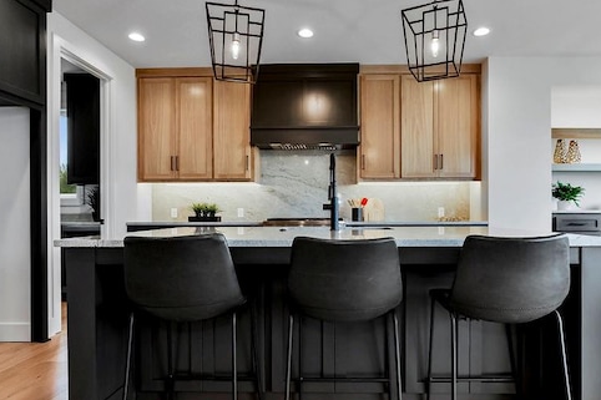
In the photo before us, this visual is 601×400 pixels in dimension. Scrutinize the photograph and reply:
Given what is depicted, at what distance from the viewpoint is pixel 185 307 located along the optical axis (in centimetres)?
173

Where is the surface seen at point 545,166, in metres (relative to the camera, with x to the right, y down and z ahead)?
(2.47, -0.34, 4.41)

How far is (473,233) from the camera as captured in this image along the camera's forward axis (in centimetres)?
199

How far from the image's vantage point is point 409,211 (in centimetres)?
514

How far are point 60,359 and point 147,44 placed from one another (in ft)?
9.43

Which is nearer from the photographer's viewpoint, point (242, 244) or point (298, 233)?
point (242, 244)

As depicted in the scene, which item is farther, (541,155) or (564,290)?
(541,155)

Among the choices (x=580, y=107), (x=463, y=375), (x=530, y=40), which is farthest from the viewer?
(x=580, y=107)

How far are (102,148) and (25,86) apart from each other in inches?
47.8

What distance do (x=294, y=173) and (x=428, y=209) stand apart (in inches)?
63.4

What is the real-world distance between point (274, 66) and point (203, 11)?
4.18 ft

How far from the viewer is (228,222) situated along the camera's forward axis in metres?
4.98

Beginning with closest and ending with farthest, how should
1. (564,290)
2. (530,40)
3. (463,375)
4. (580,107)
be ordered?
(564,290) → (463,375) → (530,40) → (580,107)

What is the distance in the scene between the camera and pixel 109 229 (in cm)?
455

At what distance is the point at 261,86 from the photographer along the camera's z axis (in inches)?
193

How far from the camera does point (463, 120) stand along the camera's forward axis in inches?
186

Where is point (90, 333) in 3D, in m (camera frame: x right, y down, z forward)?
(-0.89, 0.57, 1.93)

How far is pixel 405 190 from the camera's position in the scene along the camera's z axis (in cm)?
513

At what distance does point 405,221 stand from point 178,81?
9.72 feet

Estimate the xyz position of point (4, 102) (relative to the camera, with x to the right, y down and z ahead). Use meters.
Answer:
(-2.04, -0.67, 3.27)

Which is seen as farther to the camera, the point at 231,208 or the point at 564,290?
the point at 231,208

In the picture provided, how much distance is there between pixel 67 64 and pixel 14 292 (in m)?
2.60

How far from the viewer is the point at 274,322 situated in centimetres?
214
